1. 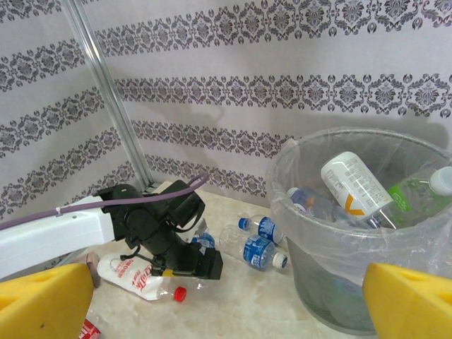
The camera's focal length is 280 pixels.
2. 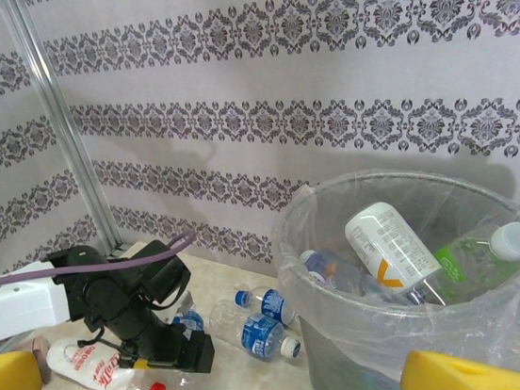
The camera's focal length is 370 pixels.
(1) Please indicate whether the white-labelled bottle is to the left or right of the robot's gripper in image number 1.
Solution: Right
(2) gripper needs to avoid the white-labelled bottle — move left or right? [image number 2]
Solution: Left
